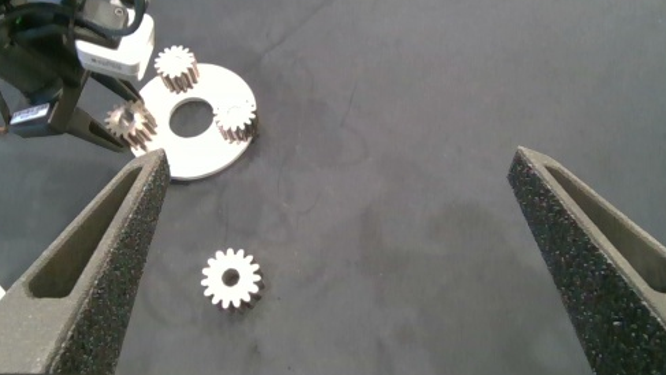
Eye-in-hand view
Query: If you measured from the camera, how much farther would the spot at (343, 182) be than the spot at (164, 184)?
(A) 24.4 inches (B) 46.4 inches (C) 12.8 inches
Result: (C) 12.8 inches
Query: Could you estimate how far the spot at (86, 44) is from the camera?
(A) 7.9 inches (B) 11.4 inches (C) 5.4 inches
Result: (B) 11.4 inches
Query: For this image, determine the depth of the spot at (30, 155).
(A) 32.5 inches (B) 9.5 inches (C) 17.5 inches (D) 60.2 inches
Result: (C) 17.5 inches
